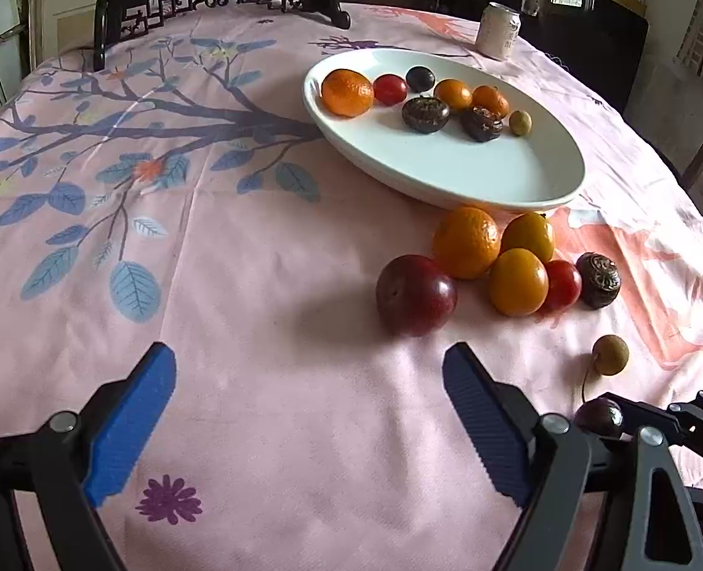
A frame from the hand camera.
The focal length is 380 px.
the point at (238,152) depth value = 26.2 centimeters
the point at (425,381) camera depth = 17.9 centimeters
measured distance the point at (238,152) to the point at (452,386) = 22.9 centimeters
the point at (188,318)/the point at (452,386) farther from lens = the point at (188,318)
